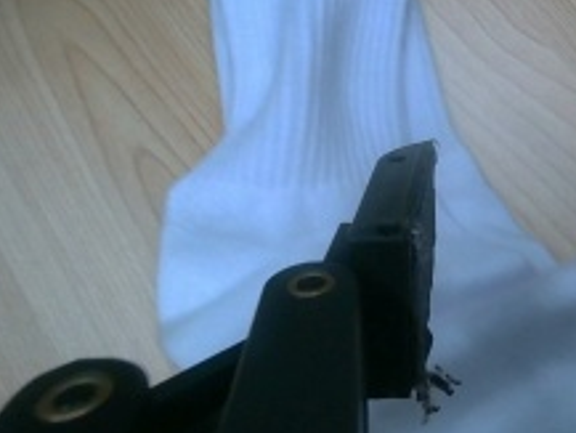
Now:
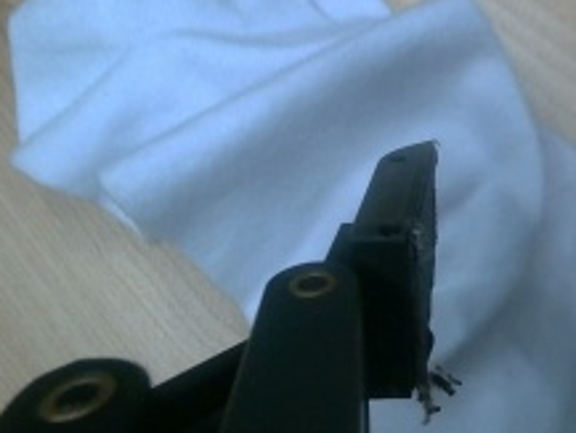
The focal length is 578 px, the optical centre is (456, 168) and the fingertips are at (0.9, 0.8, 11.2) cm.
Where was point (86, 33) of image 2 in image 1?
[247, 228]
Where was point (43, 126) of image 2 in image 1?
[190, 312]
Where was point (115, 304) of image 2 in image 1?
out of view
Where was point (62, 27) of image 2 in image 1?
[224, 217]
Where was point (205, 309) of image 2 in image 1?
out of view
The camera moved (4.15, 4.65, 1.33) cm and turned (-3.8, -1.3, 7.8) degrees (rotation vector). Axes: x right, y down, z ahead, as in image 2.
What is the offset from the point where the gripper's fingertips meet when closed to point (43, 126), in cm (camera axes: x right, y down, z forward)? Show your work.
Same point in image 1: (190, 312)
Lens distortion: small
With the camera's turn undone = (190, 312) rotated by (3.8, 1.3, -7.8) degrees = (229, 304)
Parallax in x = 229 - 43 = 186 px
Pixels from centre = 229 - 456 = -227 px
Depth = (focal length * move right - pixels from centre * move ahead) / parallax = (578 * 4.15 - (-227) * 1.33) / 186 = (2398.7 - (-301.91)) / 186 = 2700.61 / 186 = 14.5 cm
Right of the camera = (x - centre x) * depth / focal length = (43 - 456) * 14.5 / 578 = -10.4 cm
Down from the camera = (y - centre y) * depth / focal length = (126 - 168) * 14.5 / 578 = -1.1 cm
From the fingertips = (right, down, depth) - fingertips = (-10.4, -1.1, 14.5) - (0.9, 0.8, 11.2) = (-11.3, -1.9, 3.3) cm
Would the fingertips close on that exact spot? no
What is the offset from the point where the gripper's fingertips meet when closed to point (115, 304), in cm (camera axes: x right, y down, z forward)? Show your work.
Same point in image 1: out of view, so can't triangulate
Depth: about 14.5 cm
Right of the camera = (x - centre x) * depth / focal length = (115 - 456) * 14.5 / 578 = -8.6 cm
Down from the camera = (y - centre y) * depth / focal length = (304 - 168) * 14.5 / 578 = 3.4 cm
From the fingertips = (right, down, depth) - fingertips = (-8.6, 3.4, 14.5) - (0.9, 0.8, 11.2) = (-9.5, 2.6, 3.3) cm
Would the fingertips close on that exact spot? no
